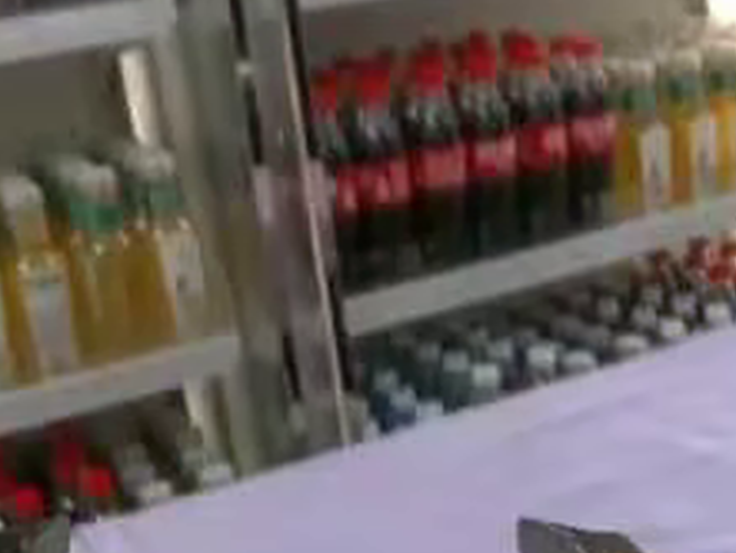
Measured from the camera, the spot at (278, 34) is 103.5 cm away.
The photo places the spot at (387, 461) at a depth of 63.2 cm.
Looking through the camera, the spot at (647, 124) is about 139.7 cm away.
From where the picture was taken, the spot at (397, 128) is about 125.8 cm away.
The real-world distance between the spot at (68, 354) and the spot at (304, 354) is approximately 24.2 cm.
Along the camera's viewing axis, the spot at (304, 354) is 109.9 cm out.
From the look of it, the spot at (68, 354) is 109.7 cm from the camera.
